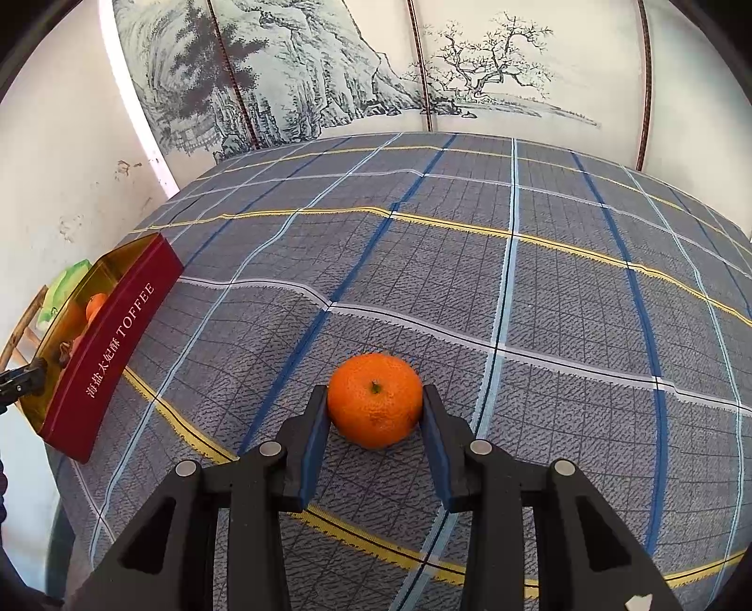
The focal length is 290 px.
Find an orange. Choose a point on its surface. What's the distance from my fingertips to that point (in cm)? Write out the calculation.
Where the fingertips would meet: pixel (376, 399), depth ≈ 12.9 cm
Orange: pixel (374, 397), depth ≈ 10.2 cm
Ahead = object depth − fingertip depth = 10.2 − 12.9 = -2.7 cm
Right of the fingertips ≈ -0.1 cm
Down from the fingertips ≈ -0.8 cm
Total distance = √(ahead² + right² + down²) = √((-2.7)² + (-0.1)² + (-0.8)²) = 2.8 cm
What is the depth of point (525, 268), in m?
0.18
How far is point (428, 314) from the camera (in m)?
0.16
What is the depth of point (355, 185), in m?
0.31
